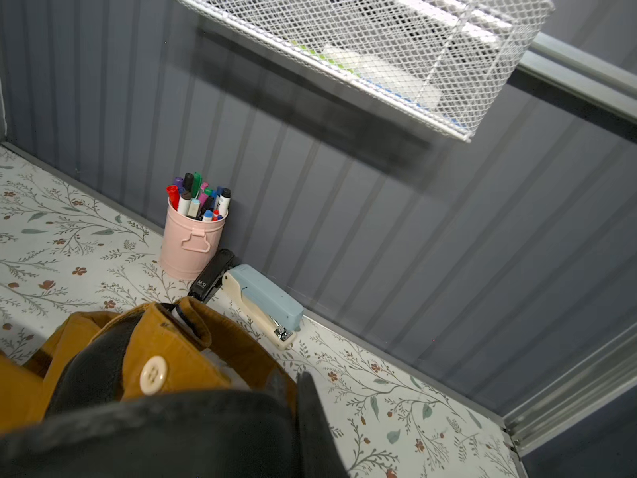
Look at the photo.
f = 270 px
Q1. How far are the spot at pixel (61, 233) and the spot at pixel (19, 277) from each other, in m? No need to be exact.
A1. 0.10 meters

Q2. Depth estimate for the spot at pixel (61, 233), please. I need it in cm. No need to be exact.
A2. 39 centimeters

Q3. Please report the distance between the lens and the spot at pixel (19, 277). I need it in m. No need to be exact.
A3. 0.31 meters

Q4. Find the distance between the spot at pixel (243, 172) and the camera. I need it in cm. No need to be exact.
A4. 46 centimeters

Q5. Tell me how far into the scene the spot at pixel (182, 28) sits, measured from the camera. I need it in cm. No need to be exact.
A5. 39 centimeters

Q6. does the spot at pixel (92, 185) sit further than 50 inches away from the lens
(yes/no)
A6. no

